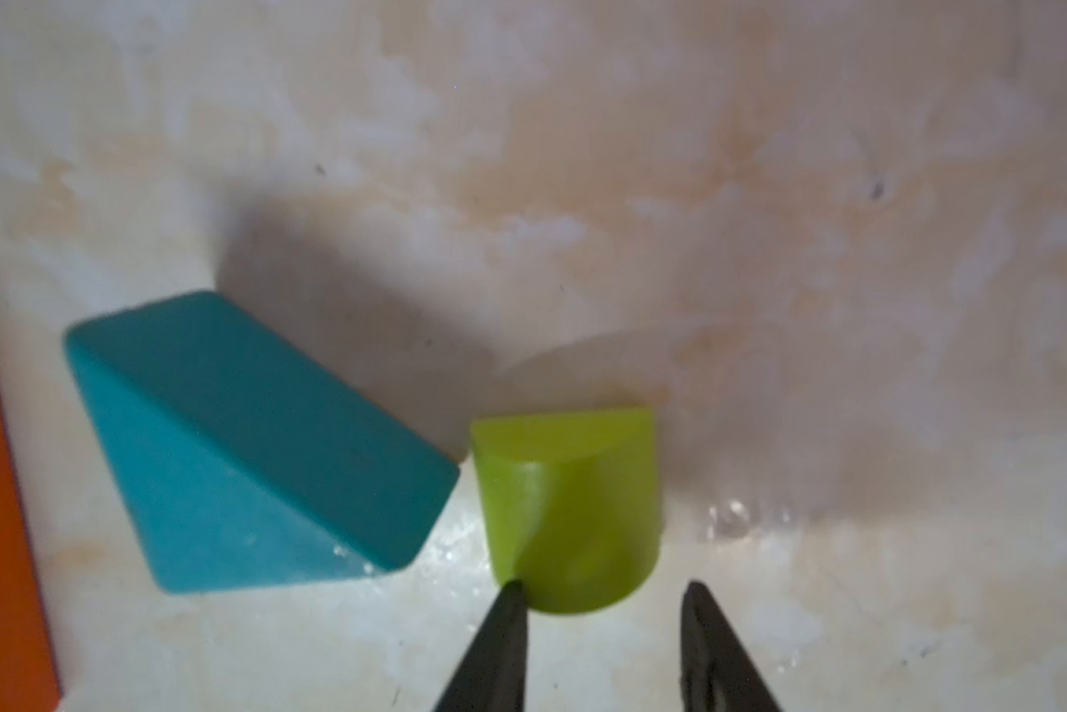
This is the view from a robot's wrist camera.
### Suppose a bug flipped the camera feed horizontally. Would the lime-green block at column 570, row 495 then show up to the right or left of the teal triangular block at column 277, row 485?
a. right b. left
b

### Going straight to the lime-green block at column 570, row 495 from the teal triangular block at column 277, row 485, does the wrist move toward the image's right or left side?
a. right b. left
a

